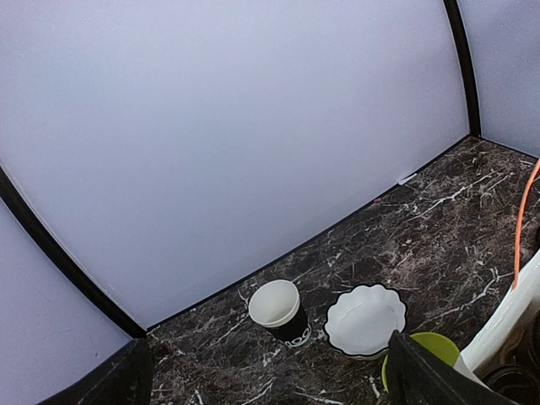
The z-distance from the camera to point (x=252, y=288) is 650mm.
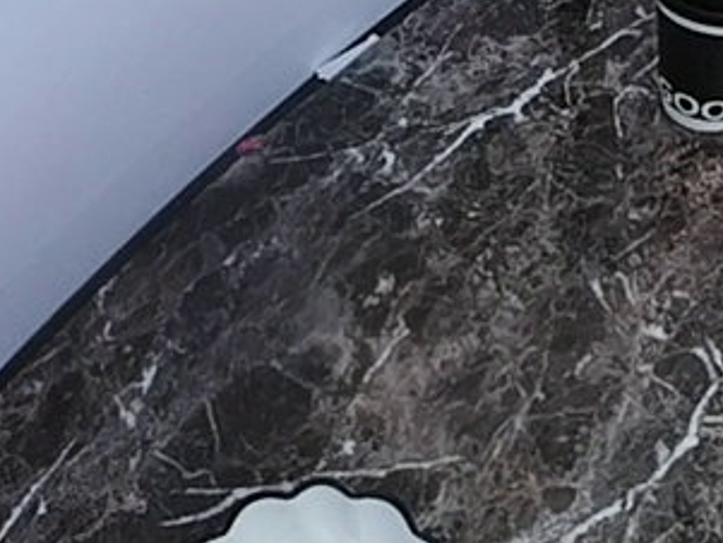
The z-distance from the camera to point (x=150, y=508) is 445mm.
